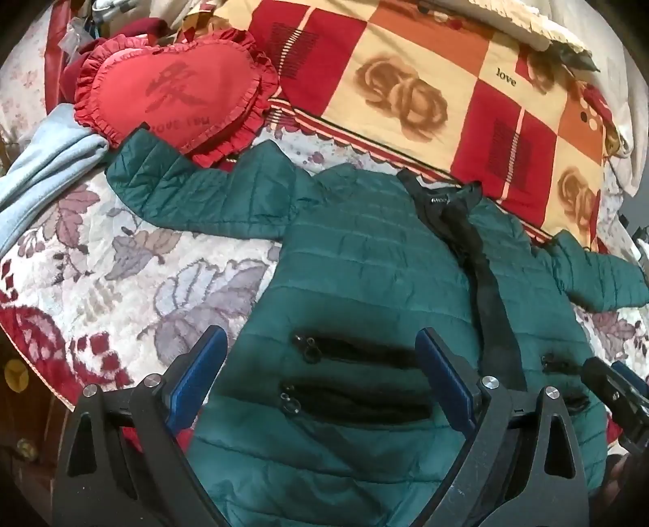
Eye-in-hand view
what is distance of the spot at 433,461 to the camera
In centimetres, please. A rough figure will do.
12
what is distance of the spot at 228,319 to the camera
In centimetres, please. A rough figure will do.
21
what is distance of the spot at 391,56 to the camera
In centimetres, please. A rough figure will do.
36
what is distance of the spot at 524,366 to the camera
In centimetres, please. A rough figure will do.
17
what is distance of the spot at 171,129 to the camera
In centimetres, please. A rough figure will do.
34
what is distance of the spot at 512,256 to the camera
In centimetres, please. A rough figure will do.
32
